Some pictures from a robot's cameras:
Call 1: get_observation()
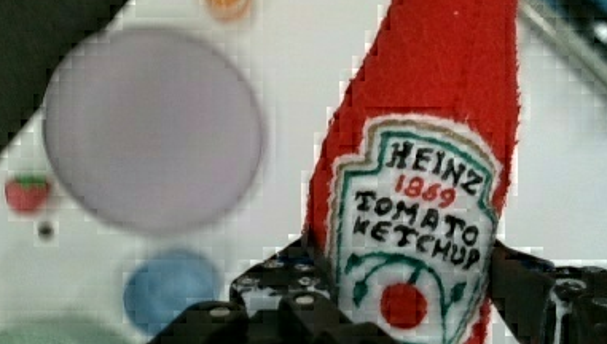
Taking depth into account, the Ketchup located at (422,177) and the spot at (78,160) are 0.443 meters apart.
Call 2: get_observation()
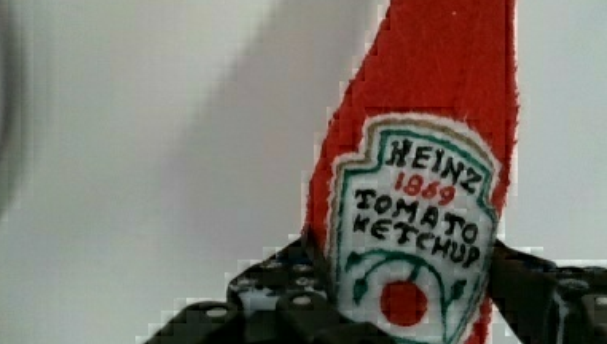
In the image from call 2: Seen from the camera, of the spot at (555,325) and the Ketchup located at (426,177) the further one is the Ketchup located at (426,177).
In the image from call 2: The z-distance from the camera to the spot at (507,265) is 0.143 meters.
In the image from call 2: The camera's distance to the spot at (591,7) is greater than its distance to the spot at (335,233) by 0.080 meters.
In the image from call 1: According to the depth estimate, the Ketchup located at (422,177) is 0.135 meters from the camera.
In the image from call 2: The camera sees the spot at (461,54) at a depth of 0.142 meters.
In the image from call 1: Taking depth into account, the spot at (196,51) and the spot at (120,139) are 0.117 meters apart.
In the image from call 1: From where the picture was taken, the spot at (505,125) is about 0.137 meters away.
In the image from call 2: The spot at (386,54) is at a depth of 0.144 meters.
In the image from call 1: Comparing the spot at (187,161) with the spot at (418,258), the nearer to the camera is the spot at (418,258).
